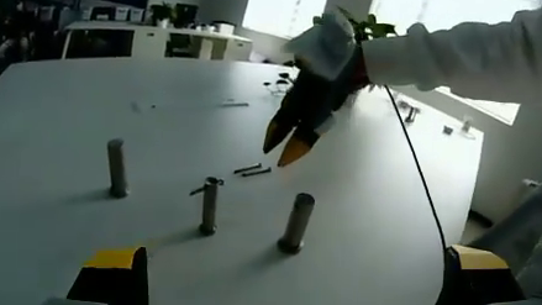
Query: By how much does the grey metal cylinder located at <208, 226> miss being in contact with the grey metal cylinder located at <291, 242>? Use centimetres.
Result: 7 centimeters.
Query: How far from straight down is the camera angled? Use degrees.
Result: 64°.
